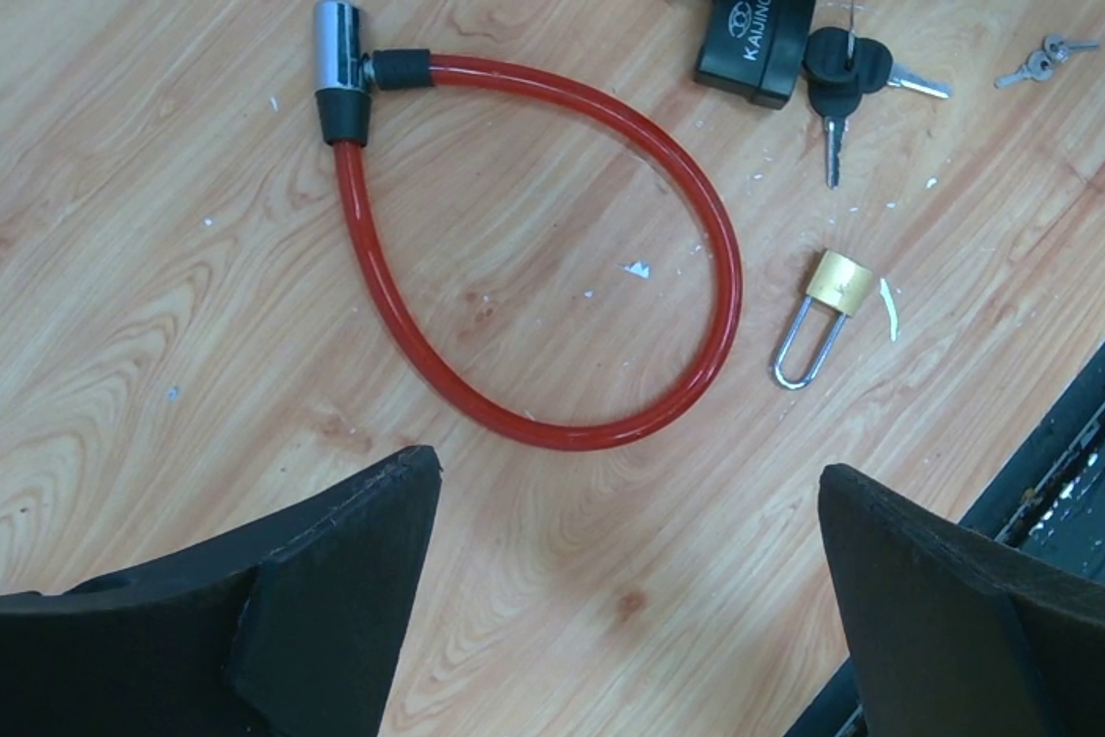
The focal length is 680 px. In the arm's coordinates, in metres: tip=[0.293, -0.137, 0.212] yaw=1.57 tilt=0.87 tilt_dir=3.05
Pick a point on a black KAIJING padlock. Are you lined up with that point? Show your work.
Black KAIJING padlock: at (748, 63)
Where the gripper would land if it went straight down: (589, 418)
Gap right in the picture ≈ 0.072 m
Gap up in the picture ≈ 0.172 m
Picture right, in the arm's axes = (cos(yaw), sin(yaw)) = (cos(1.57), sin(1.57)) = (0.001, 1.000)
Picture up, in the arm's axes = (-sin(yaw), cos(yaw)) = (-1.000, 0.001)
Move = gap right × picture right + gap up × picture up = 0.072 × (0.001, 1.000) + 0.172 × (-1.000, 0.001) = (-0.172, 0.072) m
Goal = tip + move = (0.293, -0.137) + (-0.172, 0.072) = (0.121, -0.065) m
Length of the move = √((-0.172)² + 0.072²) = 0.186 m
Lined up (within 0.02 m)? 0.186 ≥ 0.02, so no
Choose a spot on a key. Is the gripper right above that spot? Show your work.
Key: at (1036, 70)
Where the gripper would land if it went straight down: (589, 418)
Gap right in the picture ≈ 0.240 m
Gap up in the picture ≈ 0.193 m
Picture right, in the arm's axes = (cos(yaw), sin(yaw)) = (cos(1.57), sin(1.57)) = (0.001, 1.000)
Picture up, in the arm's axes = (-sin(yaw), cos(yaw)) = (-1.000, 0.001)
Move = gap right × picture right + gap up × picture up = 0.240 × (0.001, 1.000) + 0.193 × (-1.000, 0.001) = (-0.193, 0.240) m
Goal = tip + move = (0.293, -0.137) + (-0.193, 0.240) = (0.100, 0.103) m
Length of the move = √((-0.193)² + 0.240²) = 0.308 m
Lined up (within 0.02 m)? 0.308 ≥ 0.02, so no
